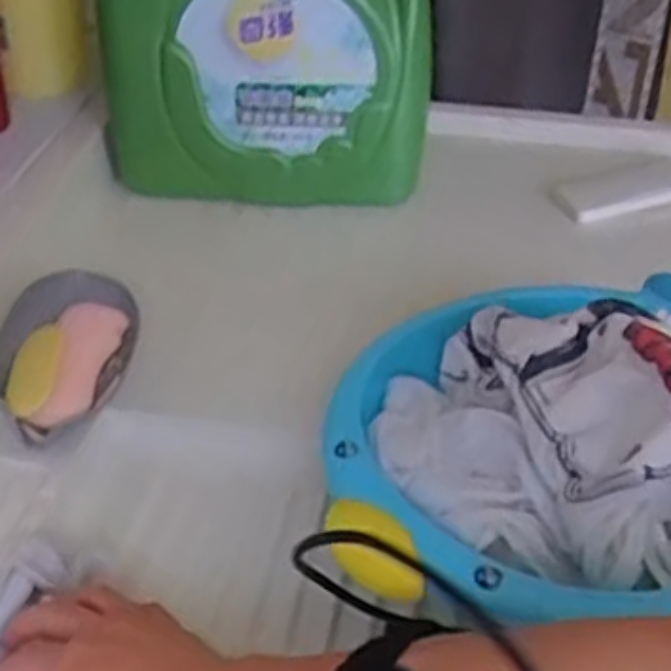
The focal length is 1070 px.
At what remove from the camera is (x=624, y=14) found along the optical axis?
1352 millimetres

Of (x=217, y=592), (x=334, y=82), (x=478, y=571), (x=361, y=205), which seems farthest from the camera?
(x=361, y=205)

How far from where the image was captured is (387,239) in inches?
36.19

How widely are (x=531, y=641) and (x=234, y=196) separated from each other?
593mm

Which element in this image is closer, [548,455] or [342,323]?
[548,455]

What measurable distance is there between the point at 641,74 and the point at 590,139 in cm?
42.8

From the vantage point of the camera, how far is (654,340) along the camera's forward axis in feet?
1.638

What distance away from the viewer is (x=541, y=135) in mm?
962

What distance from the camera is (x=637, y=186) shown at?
0.911 metres

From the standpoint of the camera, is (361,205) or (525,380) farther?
(361,205)

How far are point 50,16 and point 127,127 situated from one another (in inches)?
4.86

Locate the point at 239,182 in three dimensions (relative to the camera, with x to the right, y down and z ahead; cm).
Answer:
(-7.8, -12.4, 87.1)

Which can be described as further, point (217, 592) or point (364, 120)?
point (364, 120)

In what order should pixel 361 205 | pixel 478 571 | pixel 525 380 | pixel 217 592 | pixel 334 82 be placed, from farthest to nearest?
pixel 361 205, pixel 334 82, pixel 217 592, pixel 525 380, pixel 478 571

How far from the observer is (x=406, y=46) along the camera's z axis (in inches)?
31.98

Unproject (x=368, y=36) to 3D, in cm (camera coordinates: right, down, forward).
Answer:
(2.5, -22.3, 80.0)

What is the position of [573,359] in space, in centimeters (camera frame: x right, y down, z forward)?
(11.6, 1.2, 52.5)

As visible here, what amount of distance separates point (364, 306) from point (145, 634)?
470 mm

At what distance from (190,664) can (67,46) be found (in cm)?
61.5

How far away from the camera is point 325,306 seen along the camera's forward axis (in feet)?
3.009

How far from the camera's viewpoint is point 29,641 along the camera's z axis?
53.1cm

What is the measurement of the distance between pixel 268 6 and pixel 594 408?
431 mm

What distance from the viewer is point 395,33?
0.805m
